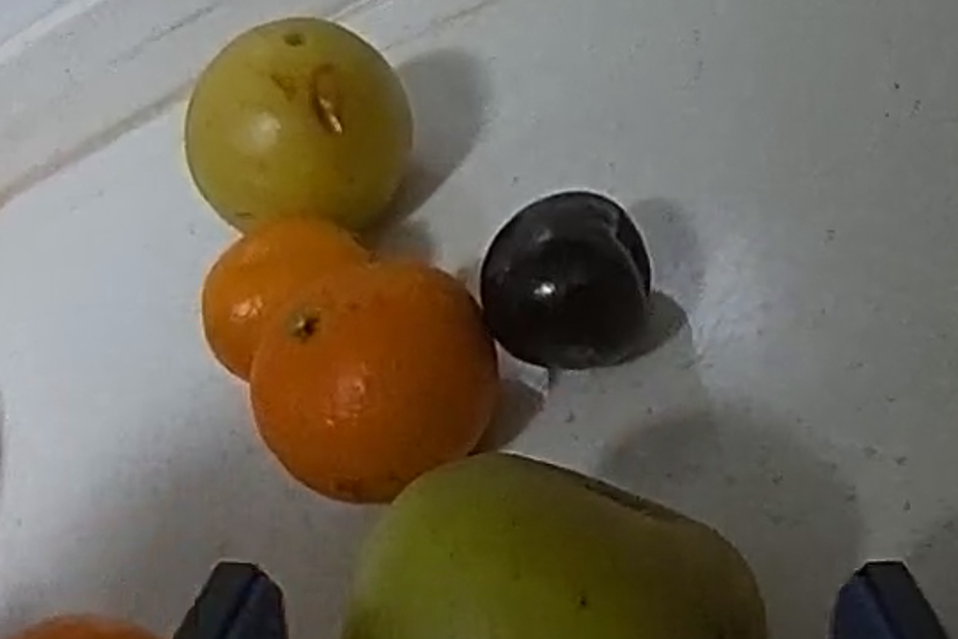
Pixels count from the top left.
The yellow fruit at 300,119 is the target; the vertical direction the dark fruit at 565,271 needs to travel in the image is up.
If the robot picked up the dark fruit at 565,271, it would carry it to the yellow fruit at 300,119 by moving it to the left in the frame.
